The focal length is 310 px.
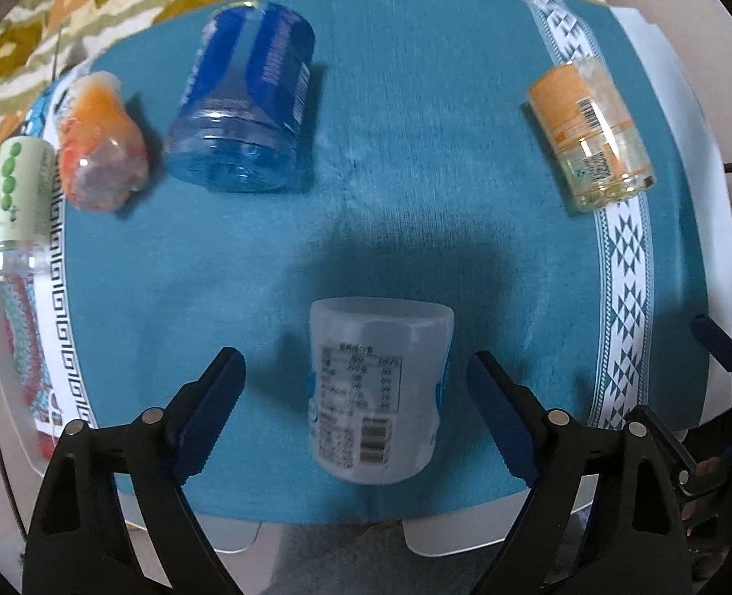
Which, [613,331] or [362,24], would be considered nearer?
[362,24]

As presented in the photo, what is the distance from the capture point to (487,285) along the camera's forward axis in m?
0.16

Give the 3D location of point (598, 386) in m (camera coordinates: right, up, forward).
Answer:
(0.169, -0.070, 0.174)

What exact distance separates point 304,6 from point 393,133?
0.406 ft

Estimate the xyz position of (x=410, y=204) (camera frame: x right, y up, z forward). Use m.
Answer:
(0.023, 0.049, 0.158)

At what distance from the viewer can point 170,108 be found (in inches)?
5.75

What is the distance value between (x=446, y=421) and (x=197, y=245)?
177 millimetres

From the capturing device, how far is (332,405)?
0.11 metres

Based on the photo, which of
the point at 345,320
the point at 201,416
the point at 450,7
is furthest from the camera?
the point at 450,7

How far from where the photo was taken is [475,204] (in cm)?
15.9

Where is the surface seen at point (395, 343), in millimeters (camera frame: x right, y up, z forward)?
(10, -15, 102)

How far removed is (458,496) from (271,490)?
0.411 feet

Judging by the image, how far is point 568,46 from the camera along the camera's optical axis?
0.15m

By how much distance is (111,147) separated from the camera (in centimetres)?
10.6

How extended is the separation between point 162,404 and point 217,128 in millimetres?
173

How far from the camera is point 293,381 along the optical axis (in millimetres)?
166

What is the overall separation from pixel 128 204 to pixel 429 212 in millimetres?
189

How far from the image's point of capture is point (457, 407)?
170mm

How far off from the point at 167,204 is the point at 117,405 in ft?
0.50

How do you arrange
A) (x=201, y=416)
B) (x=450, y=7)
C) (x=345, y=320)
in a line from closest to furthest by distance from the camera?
(x=201, y=416) → (x=345, y=320) → (x=450, y=7)

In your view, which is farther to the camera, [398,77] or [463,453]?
[463,453]

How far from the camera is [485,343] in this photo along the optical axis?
16.7cm
